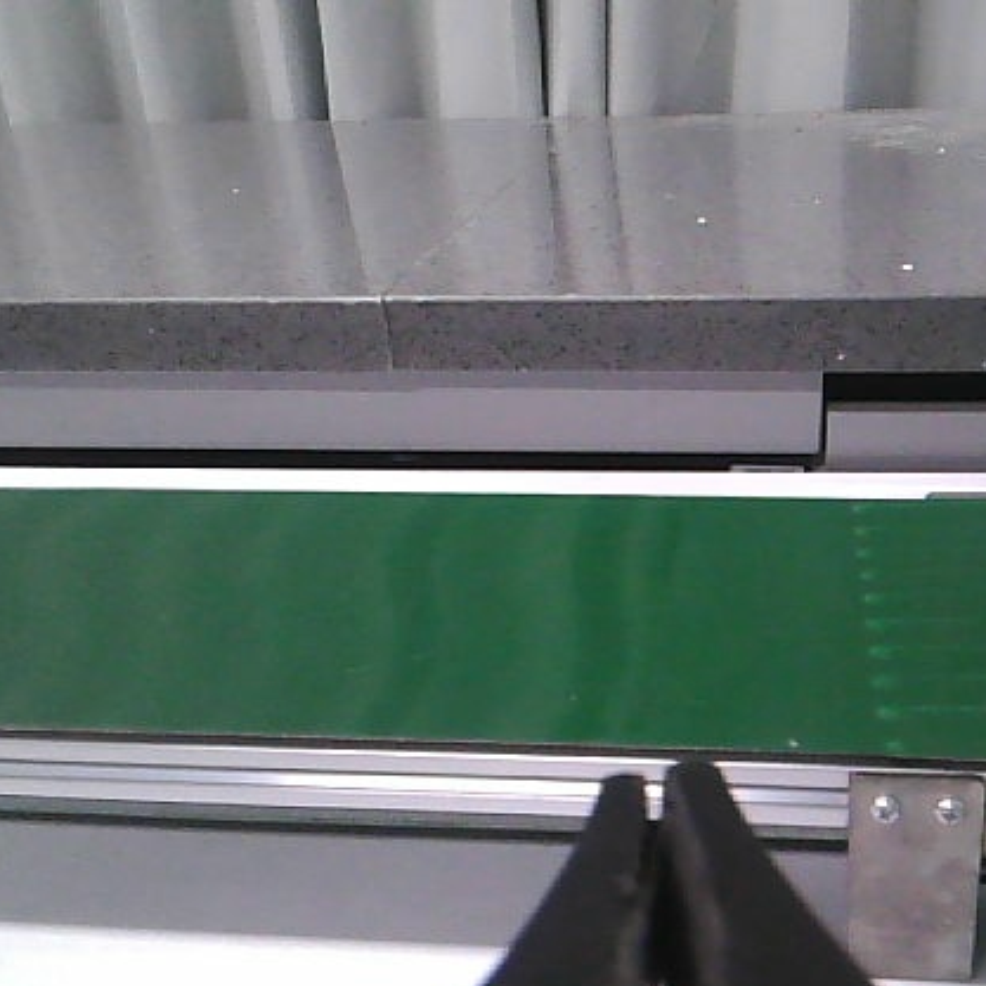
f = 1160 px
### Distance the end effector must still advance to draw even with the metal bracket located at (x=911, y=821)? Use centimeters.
It's 15.3 cm.

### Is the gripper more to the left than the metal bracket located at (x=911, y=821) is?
Yes.

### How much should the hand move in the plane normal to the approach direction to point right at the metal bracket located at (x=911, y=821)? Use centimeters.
The gripper should go 6.2 cm to the right and 9.8 cm down.

